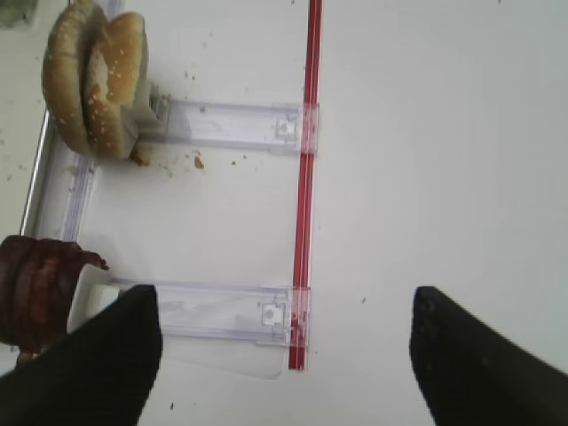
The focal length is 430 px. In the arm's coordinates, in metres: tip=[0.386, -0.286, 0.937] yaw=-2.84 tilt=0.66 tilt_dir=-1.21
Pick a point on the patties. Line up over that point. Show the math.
Patties: pixel (36, 294)
Going straight down, the gripper lands at: (294, 322)
Gap right in the image ≈ -0.137 m
Gap up in the image ≈ 0.013 m
Image right, in the arm's axes = (cos(yaw), sin(yaw)) = (cos(-2.84), sin(-2.84)) = (-0.955, -0.297)
Image up, in the arm's axes = (-sin(yaw), cos(yaw)) = (0.297, -0.955)
Move = gap right × image right + gap up × image up = -0.137 × (-0.955, -0.297) + 0.013 × (0.297, -0.955) = (0.135, 0.028) m
New position = tip + move = (0.386, -0.286) + (0.135, 0.028) = (0.521, -0.258) m
Length of the move = √(0.135² + 0.028²) = 0.138 m
Already lined up (within 0.02 m)? 0.138 ≥ 0.02, so no
